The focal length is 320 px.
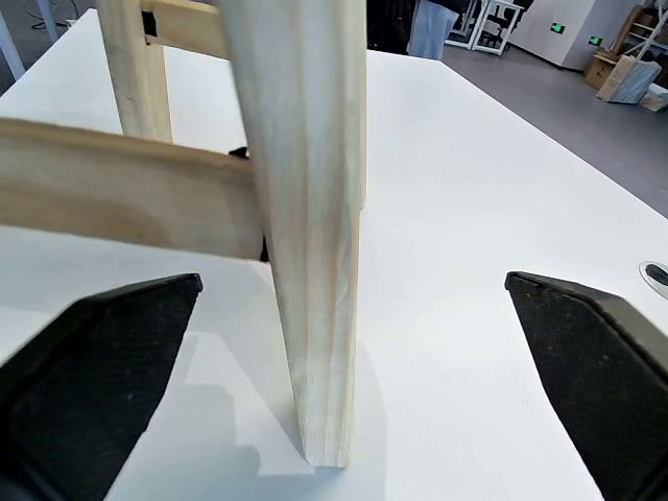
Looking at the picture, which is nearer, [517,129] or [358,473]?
[358,473]

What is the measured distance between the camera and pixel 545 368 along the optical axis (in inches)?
3.18

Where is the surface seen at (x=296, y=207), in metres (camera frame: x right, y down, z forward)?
(-0.011, -0.012, 0.068)

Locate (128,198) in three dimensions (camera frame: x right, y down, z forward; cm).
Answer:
(-4.4, -1.3, 6.4)

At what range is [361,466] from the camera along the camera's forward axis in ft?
0.462

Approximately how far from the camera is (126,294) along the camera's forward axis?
6.7cm

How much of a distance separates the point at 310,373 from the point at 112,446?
0.050 m

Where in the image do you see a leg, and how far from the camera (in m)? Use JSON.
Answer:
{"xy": [313, 208], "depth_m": 0.069}

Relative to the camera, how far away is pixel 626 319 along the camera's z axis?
0.200ft

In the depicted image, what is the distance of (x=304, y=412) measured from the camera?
110 mm

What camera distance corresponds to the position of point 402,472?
14.2cm

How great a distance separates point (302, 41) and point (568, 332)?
0.260ft

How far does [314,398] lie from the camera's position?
105 millimetres

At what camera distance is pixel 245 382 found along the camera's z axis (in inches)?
6.21

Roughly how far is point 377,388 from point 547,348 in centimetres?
10.4

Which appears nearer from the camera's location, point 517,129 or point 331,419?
point 331,419

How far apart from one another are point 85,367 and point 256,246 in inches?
1.55

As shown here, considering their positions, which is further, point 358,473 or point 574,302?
point 358,473
